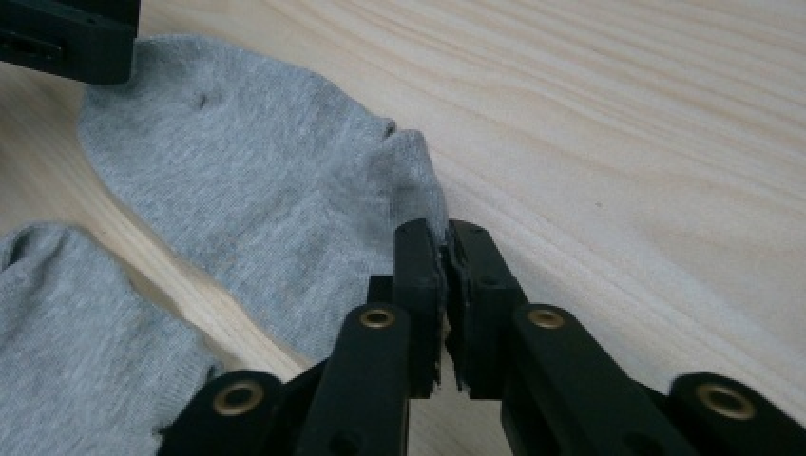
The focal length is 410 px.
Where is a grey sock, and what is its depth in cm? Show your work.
Location: (276, 181)
Edges: (182, 256), (331, 86)
Size in the image = √((331 - 182)² + (256 - 86)²) = 226 px
True size ≈ 7.7 cm
Depth = focal length × true size / size in the image = 410 × 7.7 / 226 = 14.0 cm
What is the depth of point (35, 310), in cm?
13.8
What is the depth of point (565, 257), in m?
0.123
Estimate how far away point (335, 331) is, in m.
0.102
